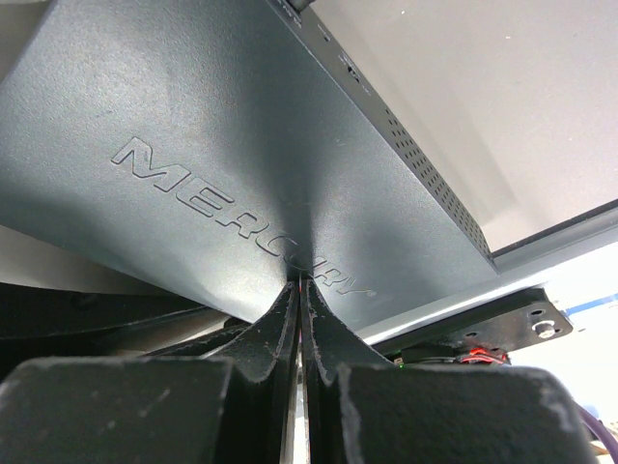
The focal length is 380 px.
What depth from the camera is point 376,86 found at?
0.353 ft

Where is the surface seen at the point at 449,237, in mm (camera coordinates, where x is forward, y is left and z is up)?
(126, -47, -1)

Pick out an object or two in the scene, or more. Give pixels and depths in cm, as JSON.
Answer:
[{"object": "black switch box", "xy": [223, 145], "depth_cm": 9.2}]

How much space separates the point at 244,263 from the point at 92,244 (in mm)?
49

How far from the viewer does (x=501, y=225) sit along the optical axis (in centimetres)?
16.6

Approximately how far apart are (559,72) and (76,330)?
18.1 cm

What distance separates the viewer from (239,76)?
77 mm

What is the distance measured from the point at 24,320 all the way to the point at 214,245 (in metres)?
0.071

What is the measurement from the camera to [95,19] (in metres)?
0.067

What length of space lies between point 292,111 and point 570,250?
0.604 ft

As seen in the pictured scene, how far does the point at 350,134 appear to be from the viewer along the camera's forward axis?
91 mm

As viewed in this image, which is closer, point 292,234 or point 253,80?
point 253,80

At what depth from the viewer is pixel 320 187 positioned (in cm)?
10.5

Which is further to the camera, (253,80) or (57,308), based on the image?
(57,308)

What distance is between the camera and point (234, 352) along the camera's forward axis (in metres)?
0.080

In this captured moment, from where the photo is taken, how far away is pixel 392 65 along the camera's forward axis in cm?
10.3

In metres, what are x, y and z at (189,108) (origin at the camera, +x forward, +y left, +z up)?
(0.083, 0.026, 0.028)

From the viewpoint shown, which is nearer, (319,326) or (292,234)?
(319,326)
